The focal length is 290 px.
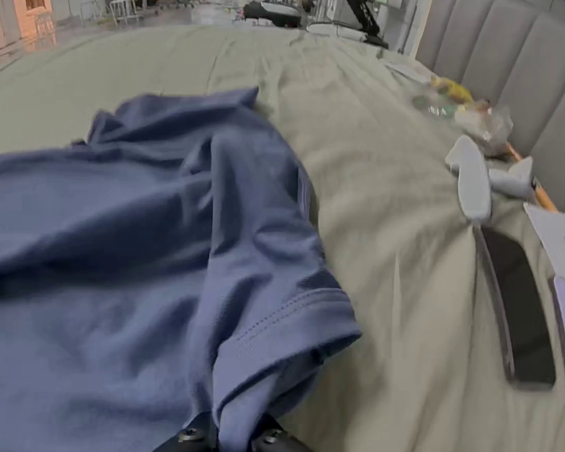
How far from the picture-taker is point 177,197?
0.182 m

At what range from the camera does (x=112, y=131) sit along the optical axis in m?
0.251

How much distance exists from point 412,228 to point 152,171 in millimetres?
227

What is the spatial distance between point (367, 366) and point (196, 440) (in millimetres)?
115

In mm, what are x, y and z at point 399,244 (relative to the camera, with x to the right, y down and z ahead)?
(95, 12, 227)

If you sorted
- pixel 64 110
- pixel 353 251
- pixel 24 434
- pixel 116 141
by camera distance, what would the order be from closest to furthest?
pixel 24 434 < pixel 353 251 < pixel 116 141 < pixel 64 110

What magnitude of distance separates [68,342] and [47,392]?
3.3 cm

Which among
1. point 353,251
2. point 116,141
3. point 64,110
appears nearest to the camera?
point 353,251

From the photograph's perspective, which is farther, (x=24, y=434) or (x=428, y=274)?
(x=428, y=274)

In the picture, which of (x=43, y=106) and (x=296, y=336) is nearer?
(x=296, y=336)

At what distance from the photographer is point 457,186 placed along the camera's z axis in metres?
0.322

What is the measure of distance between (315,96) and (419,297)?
32.1 cm

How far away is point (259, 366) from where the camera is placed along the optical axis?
9.3 cm

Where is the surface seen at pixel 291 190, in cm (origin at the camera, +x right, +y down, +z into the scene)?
(0.7, -2.8, 23.4)

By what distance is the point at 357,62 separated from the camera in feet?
2.033

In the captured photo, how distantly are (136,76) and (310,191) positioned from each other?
14.80 inches

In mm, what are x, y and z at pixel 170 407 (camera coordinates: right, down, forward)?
(-53, 86, 113)

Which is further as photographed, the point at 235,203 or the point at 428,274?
the point at 428,274

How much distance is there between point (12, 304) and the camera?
5.21 inches

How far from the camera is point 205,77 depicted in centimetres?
41.2

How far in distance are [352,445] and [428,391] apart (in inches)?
2.47

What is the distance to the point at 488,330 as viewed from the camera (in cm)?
19.0

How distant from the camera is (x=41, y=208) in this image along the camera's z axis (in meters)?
0.184
